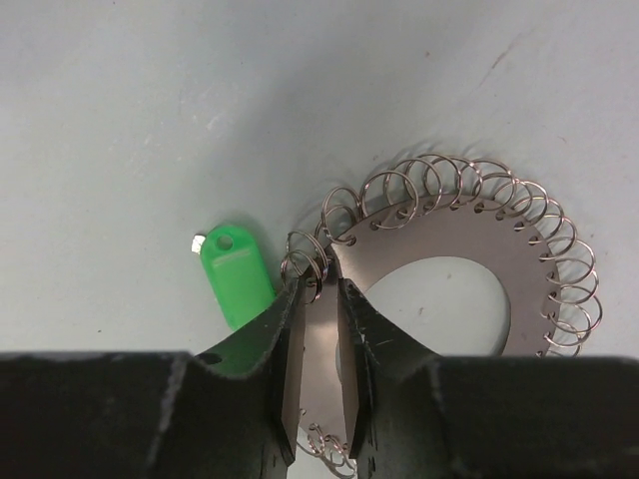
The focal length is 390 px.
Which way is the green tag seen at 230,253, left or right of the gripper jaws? left
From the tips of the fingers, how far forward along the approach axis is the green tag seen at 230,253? 8 mm
